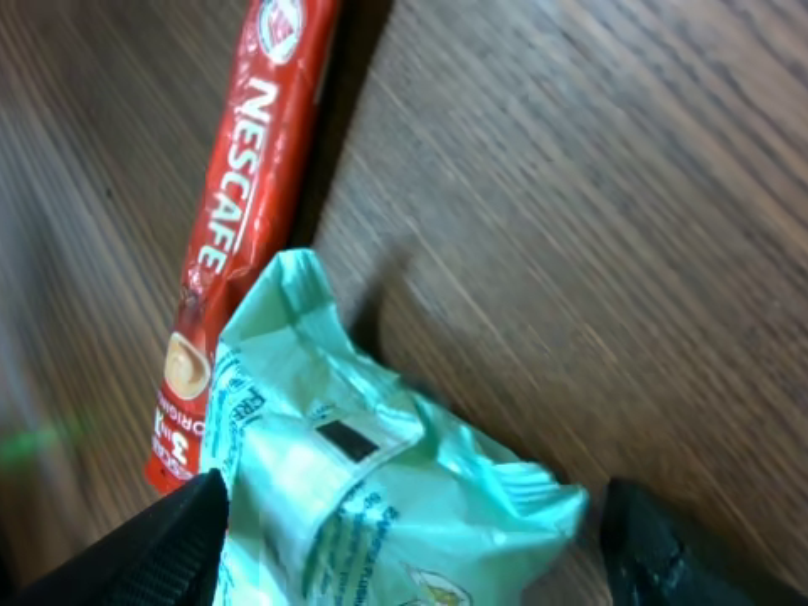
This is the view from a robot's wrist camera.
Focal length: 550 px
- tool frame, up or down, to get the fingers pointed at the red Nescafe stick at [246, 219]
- up
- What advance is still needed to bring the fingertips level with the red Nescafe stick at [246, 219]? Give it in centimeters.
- 5.0 cm
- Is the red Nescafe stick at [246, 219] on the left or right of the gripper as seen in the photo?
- left
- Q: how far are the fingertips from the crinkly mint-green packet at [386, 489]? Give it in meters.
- 0.012 m
